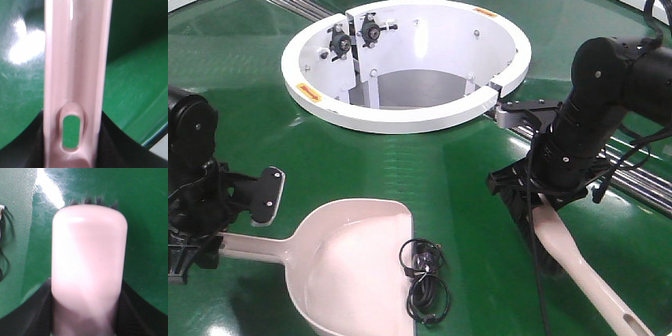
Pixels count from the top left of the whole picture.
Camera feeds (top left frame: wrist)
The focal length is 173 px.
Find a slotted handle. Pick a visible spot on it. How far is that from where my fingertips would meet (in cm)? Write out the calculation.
Where the fingertips would meet: at (70, 119), depth ≈ 12.0 cm
Slotted handle: at (73, 87), depth ≈ 11.1 cm
Ahead = object depth − fingertip depth = 11.1 − 12.0 = -0.9 cm
Right of the fingertips ≈ 0.2 cm
Down from the fingertips ≈ -2.3 cm
Distance = √(ahead² + right² + down²) = √((-0.9)² + 0.2² + (-2.3)²) = 2.5 cm
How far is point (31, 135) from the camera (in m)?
0.080
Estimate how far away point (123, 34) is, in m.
0.163
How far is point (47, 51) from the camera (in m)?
0.091
